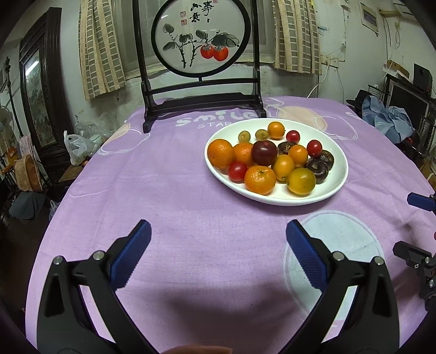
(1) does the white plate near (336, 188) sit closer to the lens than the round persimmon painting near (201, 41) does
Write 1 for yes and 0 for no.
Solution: 1
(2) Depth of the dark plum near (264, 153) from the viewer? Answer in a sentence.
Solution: The camera is separated from the dark plum near (264, 153) by 22.2 cm.
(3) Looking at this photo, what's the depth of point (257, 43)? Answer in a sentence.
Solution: The camera is separated from point (257, 43) by 36.1 cm.
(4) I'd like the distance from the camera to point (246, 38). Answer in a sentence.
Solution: The distance from the camera to point (246, 38) is 32.0 cm.
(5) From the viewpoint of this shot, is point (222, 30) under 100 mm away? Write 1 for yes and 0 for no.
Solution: 0
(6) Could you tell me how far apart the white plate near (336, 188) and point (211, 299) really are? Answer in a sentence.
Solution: Measured point to point, the white plate near (336, 188) and point (211, 299) are 19.9 cm apart.
